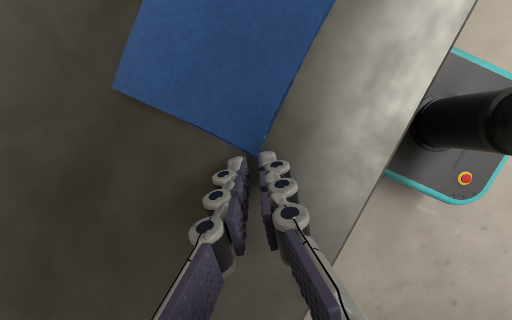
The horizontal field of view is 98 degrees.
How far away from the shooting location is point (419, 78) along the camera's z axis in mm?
165

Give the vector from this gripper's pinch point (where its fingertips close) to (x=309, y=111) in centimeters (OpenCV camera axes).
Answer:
(4.3, -5.0, 2.3)

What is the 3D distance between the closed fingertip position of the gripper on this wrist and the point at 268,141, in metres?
0.04

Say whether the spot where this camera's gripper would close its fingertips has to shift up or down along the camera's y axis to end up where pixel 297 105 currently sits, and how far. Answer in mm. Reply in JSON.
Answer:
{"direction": "up", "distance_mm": 55}

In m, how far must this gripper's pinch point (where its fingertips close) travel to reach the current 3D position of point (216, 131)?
0.05

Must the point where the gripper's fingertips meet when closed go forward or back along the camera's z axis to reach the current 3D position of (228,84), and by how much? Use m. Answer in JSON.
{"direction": "forward", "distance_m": 0.020}

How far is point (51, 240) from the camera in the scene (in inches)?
7.86

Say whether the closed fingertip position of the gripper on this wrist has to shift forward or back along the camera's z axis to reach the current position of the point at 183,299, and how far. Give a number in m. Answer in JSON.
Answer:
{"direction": "back", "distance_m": 0.082}

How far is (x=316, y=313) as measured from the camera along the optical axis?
66 mm

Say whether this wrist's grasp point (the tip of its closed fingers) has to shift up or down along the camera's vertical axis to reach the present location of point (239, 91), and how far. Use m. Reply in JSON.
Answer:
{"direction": "up", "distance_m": 0.065}

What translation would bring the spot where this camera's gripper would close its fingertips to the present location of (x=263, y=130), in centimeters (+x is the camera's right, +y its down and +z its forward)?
(0.7, -3.5, 2.0)

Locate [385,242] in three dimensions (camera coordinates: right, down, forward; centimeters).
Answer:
(62.6, 39.9, 107.7)

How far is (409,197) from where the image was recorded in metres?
1.04

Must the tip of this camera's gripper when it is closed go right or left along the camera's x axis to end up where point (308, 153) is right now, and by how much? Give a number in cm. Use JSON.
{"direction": "right", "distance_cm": 4.3}

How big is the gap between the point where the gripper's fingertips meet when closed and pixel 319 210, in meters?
0.07

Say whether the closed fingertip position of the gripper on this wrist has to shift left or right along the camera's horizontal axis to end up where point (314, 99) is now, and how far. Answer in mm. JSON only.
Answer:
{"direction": "right", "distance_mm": 46}

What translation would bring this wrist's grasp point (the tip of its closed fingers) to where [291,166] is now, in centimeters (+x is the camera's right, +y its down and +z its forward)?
(3.0, -0.8, 3.0)

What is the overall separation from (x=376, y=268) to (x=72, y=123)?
51.49 inches

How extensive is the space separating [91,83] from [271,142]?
151mm

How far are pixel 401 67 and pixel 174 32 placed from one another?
171 mm
